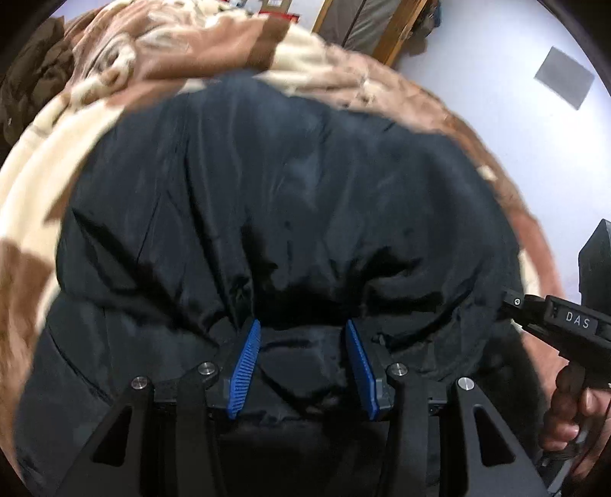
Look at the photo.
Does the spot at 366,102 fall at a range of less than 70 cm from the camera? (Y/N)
Y.

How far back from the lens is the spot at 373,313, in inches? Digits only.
4.4

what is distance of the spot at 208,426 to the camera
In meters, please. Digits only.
0.051

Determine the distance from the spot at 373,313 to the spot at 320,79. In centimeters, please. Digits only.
52.1

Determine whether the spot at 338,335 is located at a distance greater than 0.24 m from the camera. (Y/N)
N.

